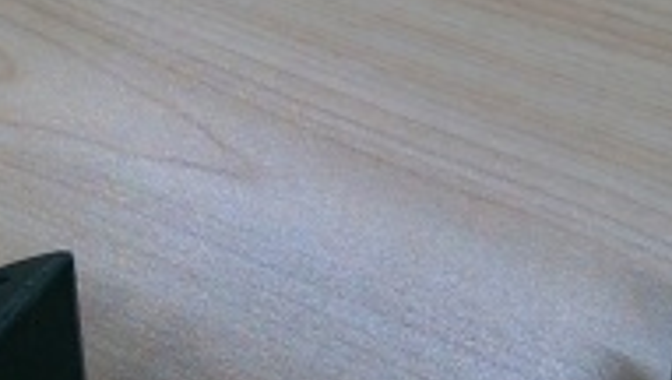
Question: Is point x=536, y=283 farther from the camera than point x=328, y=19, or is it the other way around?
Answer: Point x=328, y=19

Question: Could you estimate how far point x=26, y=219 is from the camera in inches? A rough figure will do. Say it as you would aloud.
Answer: Five inches

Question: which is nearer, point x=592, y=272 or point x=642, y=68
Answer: Point x=592, y=272

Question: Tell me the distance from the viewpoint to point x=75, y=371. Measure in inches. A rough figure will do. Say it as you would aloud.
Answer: Three inches

